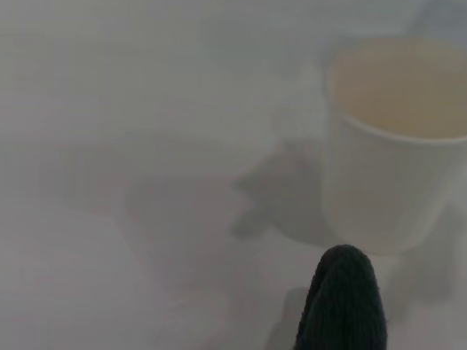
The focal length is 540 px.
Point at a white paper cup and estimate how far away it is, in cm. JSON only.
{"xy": [391, 167], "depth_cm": 22.0}
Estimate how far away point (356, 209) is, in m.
0.246
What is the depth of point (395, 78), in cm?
24.8
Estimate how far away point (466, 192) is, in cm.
28.8
